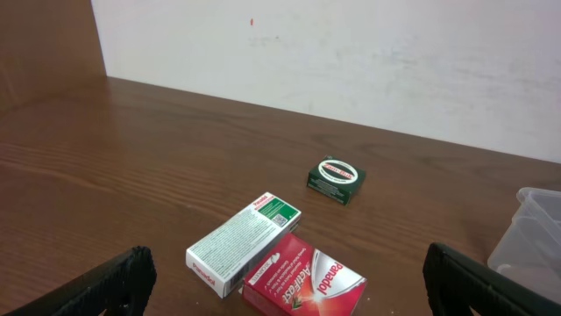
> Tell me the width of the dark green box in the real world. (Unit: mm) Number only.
65
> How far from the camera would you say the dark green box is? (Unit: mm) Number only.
383
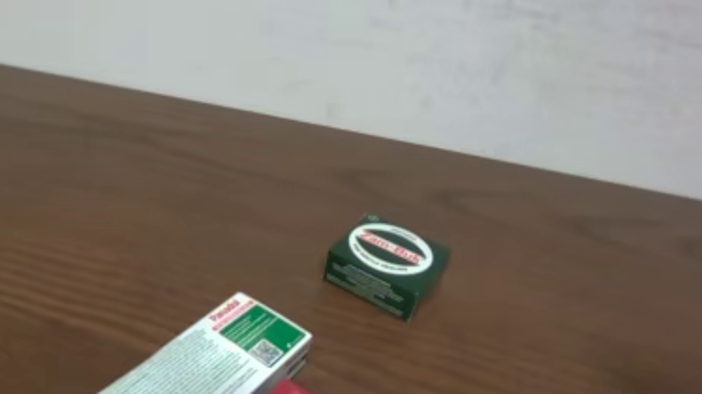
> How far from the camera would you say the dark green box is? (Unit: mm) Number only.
385
